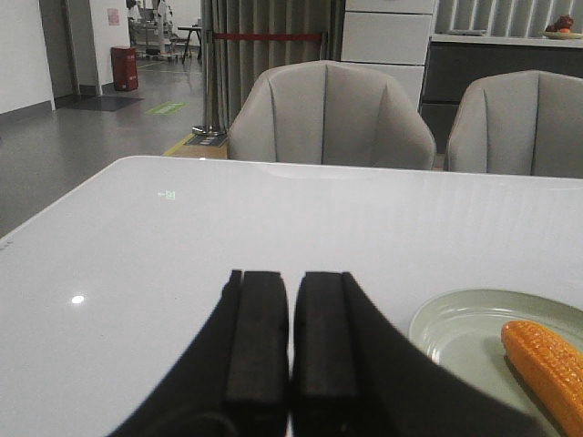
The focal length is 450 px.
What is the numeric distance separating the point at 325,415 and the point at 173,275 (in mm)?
434

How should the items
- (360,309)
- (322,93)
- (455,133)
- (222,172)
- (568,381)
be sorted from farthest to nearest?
(322,93), (455,133), (222,172), (568,381), (360,309)

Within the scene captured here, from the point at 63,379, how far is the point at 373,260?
33.8 cm

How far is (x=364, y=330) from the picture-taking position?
8.5 cm

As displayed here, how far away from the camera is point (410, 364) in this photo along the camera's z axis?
0.075 m

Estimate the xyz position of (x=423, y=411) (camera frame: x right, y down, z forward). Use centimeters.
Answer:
(1.8, 3.0, 6.3)

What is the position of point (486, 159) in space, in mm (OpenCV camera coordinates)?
(483, -95, 1116)

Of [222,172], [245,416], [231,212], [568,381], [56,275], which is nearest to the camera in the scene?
[245,416]

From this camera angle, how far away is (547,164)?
1123 mm

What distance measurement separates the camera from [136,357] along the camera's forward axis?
37.1cm

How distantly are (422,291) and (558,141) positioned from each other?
0.850 m

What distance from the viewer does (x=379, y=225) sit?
62.7 cm

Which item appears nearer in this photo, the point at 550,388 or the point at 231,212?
the point at 550,388

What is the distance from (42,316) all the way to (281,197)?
38.3 cm

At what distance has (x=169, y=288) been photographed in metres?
0.465

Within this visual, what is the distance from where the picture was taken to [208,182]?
29.71 inches

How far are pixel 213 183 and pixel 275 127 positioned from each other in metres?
0.385

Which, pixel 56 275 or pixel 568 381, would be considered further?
pixel 56 275

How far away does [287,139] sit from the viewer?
3.646 feet

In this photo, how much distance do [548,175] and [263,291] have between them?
1.214 meters

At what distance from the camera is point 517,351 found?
0.342m

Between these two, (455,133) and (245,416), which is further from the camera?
(455,133)

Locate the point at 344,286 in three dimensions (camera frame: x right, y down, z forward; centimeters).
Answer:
(1.2, 2.1, 10.6)
